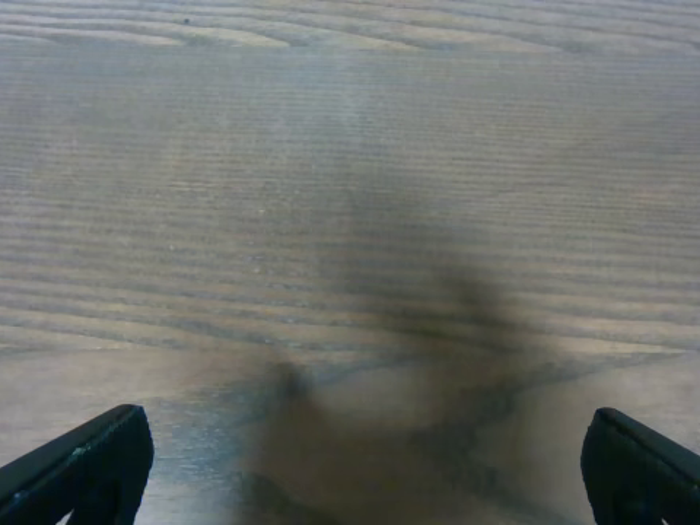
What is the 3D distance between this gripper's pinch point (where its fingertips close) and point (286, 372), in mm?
92

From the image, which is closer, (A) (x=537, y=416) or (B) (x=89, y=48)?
(A) (x=537, y=416)

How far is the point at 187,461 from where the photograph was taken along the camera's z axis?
0.169m

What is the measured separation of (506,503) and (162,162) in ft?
0.687

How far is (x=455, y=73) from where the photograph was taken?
0.263 metres

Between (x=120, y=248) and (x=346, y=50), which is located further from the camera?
(x=346, y=50)

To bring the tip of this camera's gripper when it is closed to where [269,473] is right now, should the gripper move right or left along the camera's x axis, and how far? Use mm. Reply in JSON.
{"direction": "left", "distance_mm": 30}

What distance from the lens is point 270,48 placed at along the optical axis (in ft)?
0.896

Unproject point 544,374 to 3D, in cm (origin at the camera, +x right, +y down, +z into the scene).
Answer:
(7.6, 4.3, 18.2)

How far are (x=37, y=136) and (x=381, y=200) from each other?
6.99 inches

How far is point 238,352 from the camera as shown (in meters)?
0.188

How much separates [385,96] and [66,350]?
0.629ft

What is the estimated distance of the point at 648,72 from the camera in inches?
10.39

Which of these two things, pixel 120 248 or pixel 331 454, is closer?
pixel 331 454

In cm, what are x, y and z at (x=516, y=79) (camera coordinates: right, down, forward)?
(9.3, -10.2, 26.1)

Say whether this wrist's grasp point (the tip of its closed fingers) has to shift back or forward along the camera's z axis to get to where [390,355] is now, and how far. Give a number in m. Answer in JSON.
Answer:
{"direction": "forward", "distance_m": 0.091}

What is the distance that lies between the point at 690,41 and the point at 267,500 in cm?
33.6

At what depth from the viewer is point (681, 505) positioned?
0.215 ft

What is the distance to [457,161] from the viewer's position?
23.3cm

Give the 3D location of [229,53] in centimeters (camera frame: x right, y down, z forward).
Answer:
(-6.9, -11.9, 27.1)

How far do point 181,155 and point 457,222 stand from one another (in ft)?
0.453

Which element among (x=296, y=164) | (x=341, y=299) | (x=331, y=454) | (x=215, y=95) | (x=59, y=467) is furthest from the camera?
(x=215, y=95)

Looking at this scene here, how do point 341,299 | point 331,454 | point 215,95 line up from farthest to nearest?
point 215,95
point 341,299
point 331,454

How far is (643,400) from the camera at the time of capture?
176mm

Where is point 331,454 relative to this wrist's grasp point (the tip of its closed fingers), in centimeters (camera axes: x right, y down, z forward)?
(-0.8, 3.5, 7.4)

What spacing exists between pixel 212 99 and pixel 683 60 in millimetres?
270

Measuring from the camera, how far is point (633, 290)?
198 mm
